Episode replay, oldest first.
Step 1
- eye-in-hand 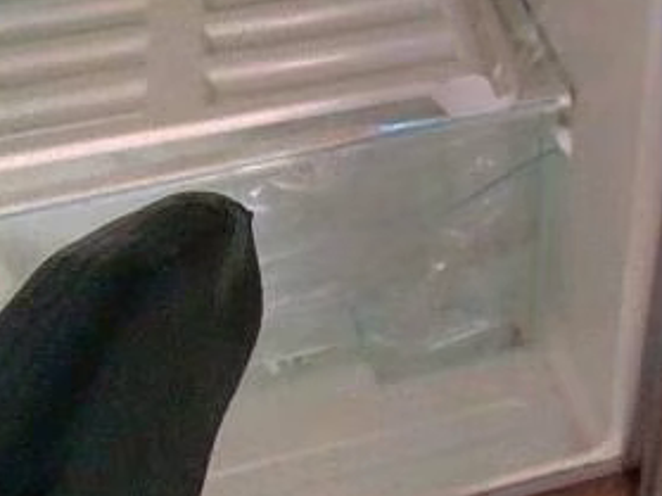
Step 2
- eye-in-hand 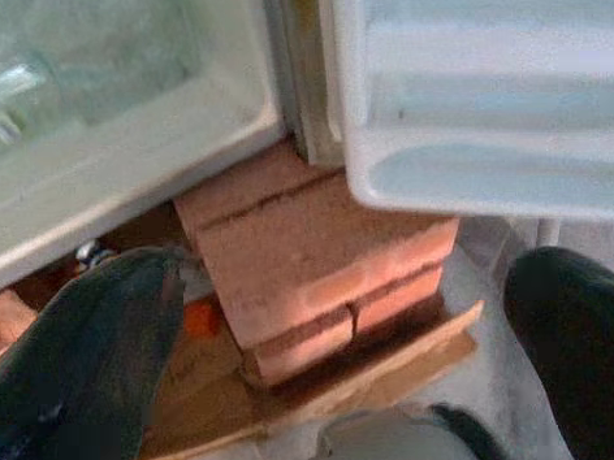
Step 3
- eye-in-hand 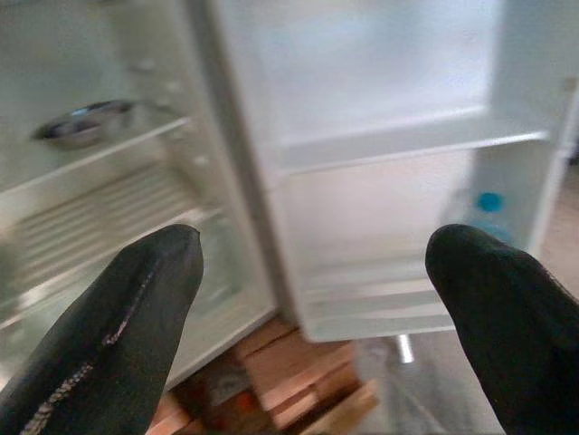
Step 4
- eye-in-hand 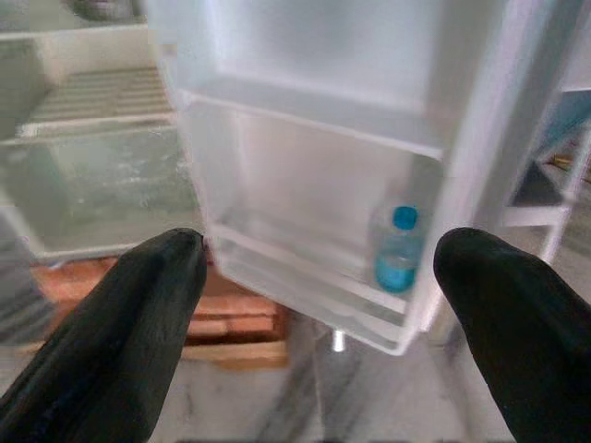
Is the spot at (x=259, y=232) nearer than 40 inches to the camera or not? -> yes
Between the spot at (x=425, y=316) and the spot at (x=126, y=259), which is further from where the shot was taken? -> spot at (x=425, y=316)
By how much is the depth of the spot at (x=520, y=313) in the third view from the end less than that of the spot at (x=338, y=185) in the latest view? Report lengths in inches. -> 16.6
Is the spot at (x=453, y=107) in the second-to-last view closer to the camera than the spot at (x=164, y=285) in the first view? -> no
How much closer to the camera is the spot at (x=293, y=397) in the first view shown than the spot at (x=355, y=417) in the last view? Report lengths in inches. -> 6.4
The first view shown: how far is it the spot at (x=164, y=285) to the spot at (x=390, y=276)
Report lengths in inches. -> 19.0
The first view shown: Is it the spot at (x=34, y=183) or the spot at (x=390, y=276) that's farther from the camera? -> spot at (x=390, y=276)
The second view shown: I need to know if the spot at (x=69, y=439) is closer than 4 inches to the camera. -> yes
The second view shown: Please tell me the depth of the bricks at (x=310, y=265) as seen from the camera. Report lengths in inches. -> 15.3
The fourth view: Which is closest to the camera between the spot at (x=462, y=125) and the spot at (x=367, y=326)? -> spot at (x=462, y=125)
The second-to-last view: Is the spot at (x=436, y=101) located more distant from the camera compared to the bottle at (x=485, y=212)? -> no
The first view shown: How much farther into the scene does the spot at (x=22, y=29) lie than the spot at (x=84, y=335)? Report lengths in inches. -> 16.6
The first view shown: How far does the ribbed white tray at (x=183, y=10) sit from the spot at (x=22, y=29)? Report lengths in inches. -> 3.1
